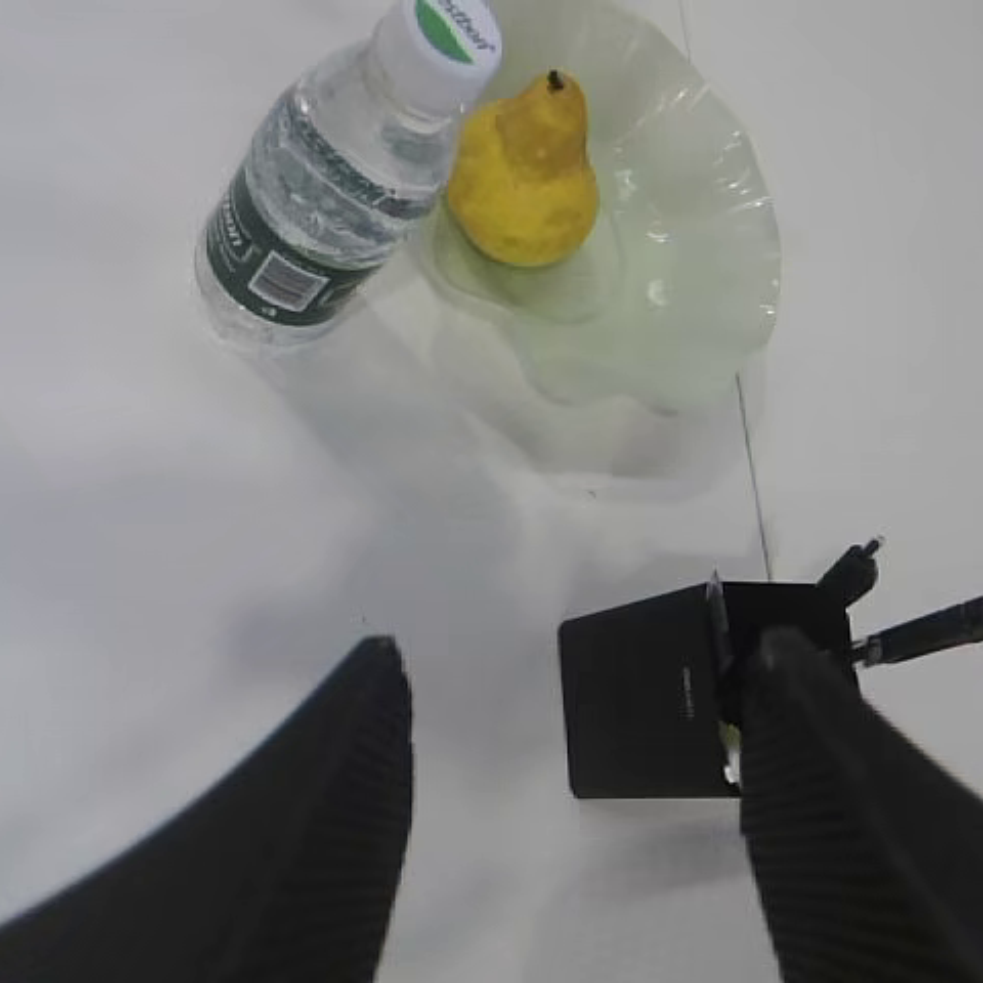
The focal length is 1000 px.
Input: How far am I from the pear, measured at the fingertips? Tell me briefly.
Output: Approximately 34.9 centimeters.
